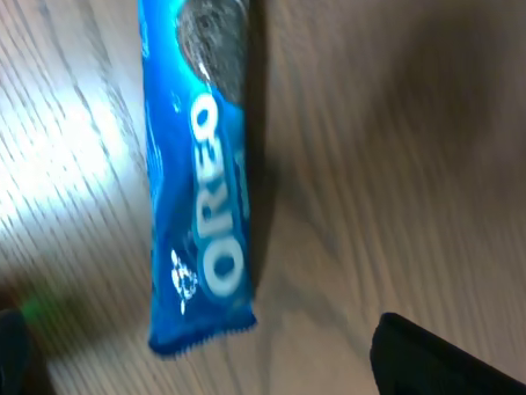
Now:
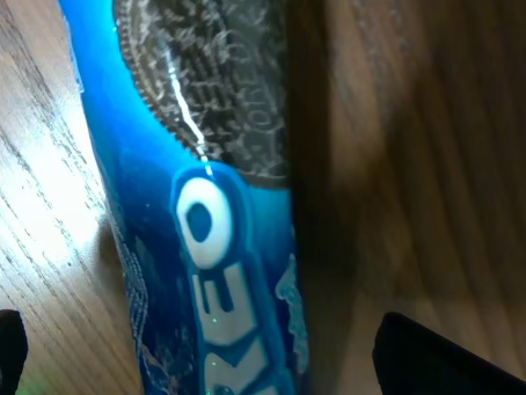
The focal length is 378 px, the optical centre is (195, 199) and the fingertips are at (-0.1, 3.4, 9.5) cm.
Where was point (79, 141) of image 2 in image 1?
[124, 94]
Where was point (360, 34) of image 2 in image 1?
[283, 50]
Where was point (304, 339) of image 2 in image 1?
[246, 195]
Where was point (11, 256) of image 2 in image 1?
[66, 166]
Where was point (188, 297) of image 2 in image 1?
[191, 156]
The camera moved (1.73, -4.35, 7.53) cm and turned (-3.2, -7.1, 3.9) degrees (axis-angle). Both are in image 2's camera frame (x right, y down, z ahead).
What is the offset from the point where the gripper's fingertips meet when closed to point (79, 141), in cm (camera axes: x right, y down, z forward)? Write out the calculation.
Match in image 1: (124, 94)
Lens distortion: small
With the camera's turn undone = (124, 94) rotated by (3.2, 7.1, -3.9) degrees = (163, 76)
Disparity in x = 163 - 79 = 84 px
Pixels from centre = 163 - 195 = -32 px
Depth = (focal length * move right - pixels from centre * move ahead) / disparity = (378 * 1.73 - (-32) * 7.53) / 84 = (653.94 - (-240.96)) / 84 = 894.9 / 84 = 10.7 cm
Right of the camera = (x - centre x) * depth / focal length = (79 - 195) * 10.7 / 378 = -3.3 cm
Down from the camera = (y - centre y) * depth / focal length = (141 - 199) * 10.7 / 378 = -1.6 cm
From the fingertips = (right, down, depth) - fingertips = (-3.3, -1.6, 10.7) - (-0.1, 3.4, 9.5) = (-3.2, -5.0, 1.2) cm
Between the fingers? no
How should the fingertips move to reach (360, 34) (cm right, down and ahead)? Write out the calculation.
Match in image 1: (283, 50)
Lens distortion: small
With the camera's turn undone = (283, 50) rotated by (3.2, 7.1, -3.9) degrees = (325, 11)
Disparity in x = 325 - 360 = -35 px
Pixels from centre = 325 - 195 = 130 px
Depth = (focal length * move right - pixels from centre * move ahead) / disparity = (378 * 1.73 - 130 * 7.53) / (-35) = (653.94 - 978.9) / (-35) = -324.96 / (-35) = 9.3 cm
Right of the camera = (x - centre x) * depth / focal length = (360 - 195) * 9.3 / 378 = 4.1 cm
Down from the camera = (y - centre y) * depth / focal length = (34 - 199) * 9.3 / 378 = -4.1 cm
From the fingertips = (right, down, depth) - fingertips = (4.1, -4.1, 9.3) - (-0.1, 3.4, 9.5) = (4.2, -7.5, -0.2) cm
Between the fingers? no
